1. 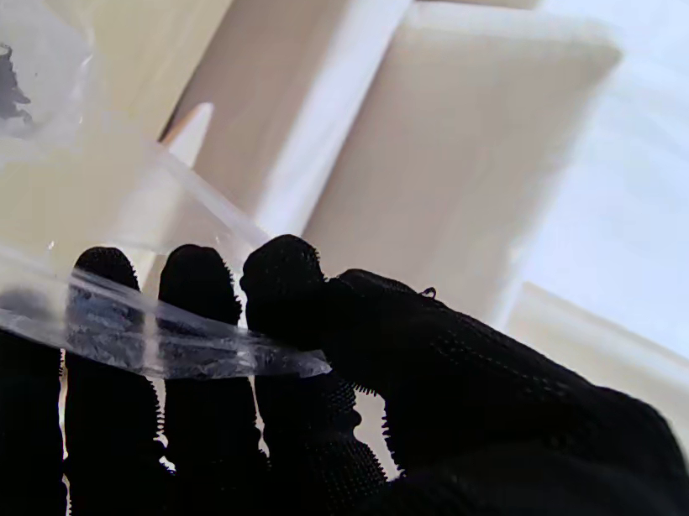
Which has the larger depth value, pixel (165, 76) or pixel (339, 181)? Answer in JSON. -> {"value": "pixel (339, 181)"}
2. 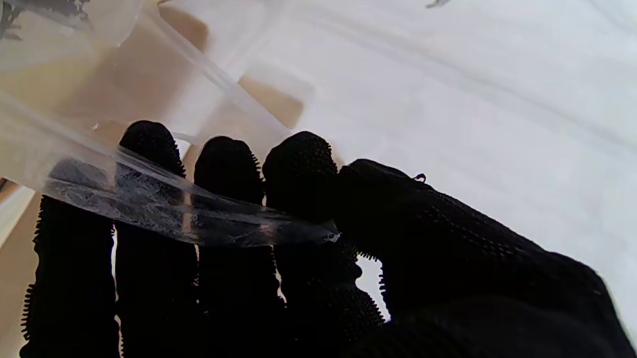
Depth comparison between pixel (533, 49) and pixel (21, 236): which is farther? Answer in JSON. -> {"value": "pixel (533, 49)"}
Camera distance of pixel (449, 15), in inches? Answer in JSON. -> {"value_in": 31.2}
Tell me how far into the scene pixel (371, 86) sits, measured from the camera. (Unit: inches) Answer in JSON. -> {"value_in": 25.9}
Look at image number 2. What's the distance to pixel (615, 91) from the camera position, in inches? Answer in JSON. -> {"value_in": 30.7}
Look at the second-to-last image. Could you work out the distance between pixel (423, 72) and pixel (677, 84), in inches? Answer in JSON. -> {"value_in": 9.5}
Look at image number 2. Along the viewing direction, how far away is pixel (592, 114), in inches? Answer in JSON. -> {"value_in": 29.0}
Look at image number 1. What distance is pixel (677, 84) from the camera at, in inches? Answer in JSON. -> {"value_in": 20.5}
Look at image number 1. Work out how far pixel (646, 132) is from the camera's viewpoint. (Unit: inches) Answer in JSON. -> {"value_in": 20.1}
